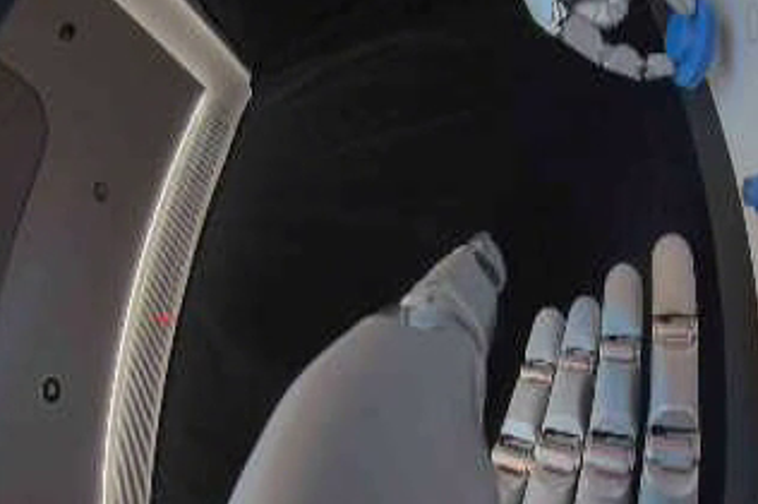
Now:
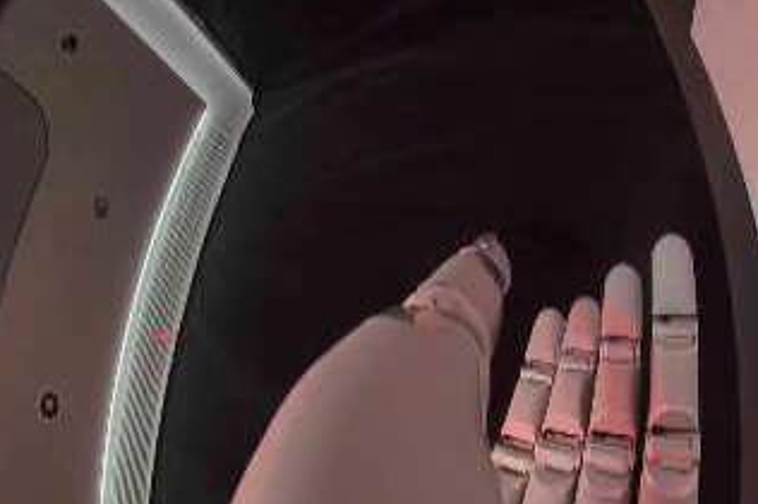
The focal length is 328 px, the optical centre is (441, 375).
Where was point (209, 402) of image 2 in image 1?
[211, 380]
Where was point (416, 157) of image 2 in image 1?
[414, 136]
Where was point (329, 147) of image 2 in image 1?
[328, 127]
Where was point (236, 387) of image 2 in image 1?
[237, 365]
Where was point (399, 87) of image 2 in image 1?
[398, 67]
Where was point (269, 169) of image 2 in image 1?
[269, 150]
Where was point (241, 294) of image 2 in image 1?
[241, 273]
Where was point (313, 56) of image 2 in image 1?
[311, 37]
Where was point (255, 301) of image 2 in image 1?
[255, 280]
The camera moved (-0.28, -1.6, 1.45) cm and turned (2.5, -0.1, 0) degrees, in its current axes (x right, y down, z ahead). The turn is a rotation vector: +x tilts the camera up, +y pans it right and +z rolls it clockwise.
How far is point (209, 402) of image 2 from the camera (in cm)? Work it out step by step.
Match in image 1: (211, 380)
Lens distortion: too large to triangulate
Estimated depth ≈ 95.5 cm
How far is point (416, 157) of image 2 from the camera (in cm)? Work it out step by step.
Match in image 1: (414, 136)
Lens distortion: too large to triangulate
Estimated depth ≈ 85.3 cm
